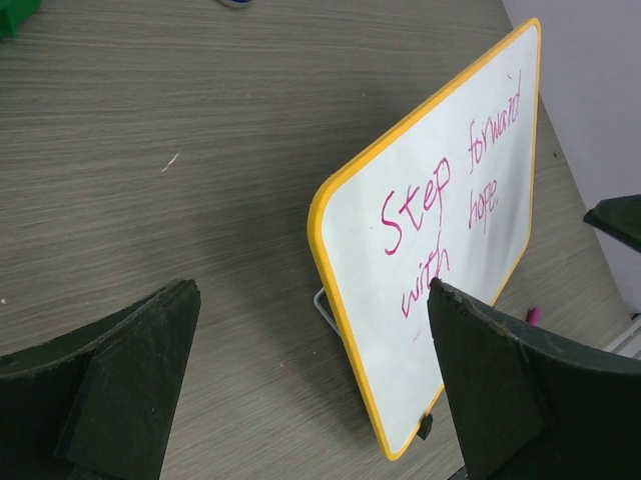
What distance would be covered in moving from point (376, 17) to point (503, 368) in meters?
0.554

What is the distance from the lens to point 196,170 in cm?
34.9

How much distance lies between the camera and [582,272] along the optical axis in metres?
0.621

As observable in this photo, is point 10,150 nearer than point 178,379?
No

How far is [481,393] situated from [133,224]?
28.8 centimetres

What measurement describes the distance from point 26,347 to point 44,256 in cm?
6.3

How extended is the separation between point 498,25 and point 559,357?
2.619 feet

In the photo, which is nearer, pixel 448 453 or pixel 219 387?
pixel 219 387

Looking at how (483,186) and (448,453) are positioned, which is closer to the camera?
(483,186)

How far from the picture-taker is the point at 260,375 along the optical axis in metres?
0.329

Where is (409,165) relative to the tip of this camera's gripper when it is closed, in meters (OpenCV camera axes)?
(0.058, -0.066, 0.096)

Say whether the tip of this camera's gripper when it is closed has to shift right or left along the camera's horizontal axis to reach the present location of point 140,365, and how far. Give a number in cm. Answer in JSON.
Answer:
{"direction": "left", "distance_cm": 4.3}

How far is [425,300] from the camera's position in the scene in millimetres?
313

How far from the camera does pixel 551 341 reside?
8.8 cm

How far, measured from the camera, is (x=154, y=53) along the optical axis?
1.176 ft

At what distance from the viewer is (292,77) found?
43.1 cm

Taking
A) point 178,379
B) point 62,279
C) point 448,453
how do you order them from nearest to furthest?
1. point 178,379
2. point 62,279
3. point 448,453

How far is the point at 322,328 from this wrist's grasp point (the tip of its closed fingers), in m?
0.228

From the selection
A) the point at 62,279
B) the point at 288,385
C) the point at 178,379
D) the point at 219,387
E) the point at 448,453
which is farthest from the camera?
the point at 448,453

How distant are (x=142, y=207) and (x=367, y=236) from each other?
7.64 inches

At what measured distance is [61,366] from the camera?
0.231 ft

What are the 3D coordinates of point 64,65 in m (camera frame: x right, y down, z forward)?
(-0.210, -0.144, 0.317)

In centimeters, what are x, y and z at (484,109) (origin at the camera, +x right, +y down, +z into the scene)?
(12.9, -10.5, 31.0)

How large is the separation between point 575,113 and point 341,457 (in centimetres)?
70.4

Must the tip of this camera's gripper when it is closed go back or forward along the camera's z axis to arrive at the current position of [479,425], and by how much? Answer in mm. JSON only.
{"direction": "back", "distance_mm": 45}

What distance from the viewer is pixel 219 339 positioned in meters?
0.321

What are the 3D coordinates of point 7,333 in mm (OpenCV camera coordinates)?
(-206, 60, 256)
